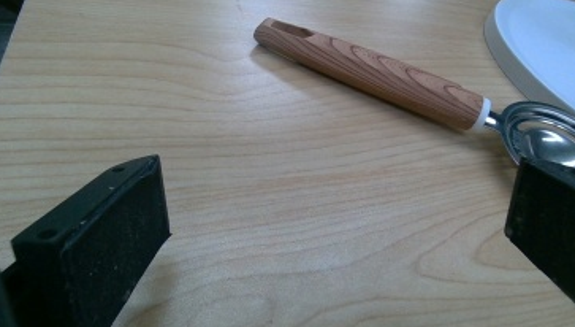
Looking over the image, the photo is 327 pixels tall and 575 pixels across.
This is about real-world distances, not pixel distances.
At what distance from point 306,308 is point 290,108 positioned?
0.289ft

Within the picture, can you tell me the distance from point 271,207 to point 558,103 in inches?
7.24

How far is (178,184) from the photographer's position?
4.89 inches

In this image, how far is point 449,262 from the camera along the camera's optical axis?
126mm

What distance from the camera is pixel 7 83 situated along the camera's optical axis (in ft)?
0.449

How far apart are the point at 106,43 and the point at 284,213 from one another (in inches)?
4.58

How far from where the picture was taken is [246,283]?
108 mm

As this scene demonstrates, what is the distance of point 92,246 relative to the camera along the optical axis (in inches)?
2.33

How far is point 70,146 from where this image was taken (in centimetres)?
12.5

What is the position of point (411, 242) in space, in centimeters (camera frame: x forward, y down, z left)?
(12.8, 3.0, -4.7)

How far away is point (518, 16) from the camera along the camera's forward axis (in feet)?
0.837

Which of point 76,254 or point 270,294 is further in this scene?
point 270,294

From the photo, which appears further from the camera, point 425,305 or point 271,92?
point 271,92

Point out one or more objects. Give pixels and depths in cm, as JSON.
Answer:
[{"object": "spoon", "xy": [369, 70], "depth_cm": 16.4}]

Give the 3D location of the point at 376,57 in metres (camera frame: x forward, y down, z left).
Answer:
(0.166, -0.051, -0.043)

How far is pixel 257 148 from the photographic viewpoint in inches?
5.57

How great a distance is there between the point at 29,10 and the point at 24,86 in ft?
0.174

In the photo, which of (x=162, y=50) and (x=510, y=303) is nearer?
(x=510, y=303)
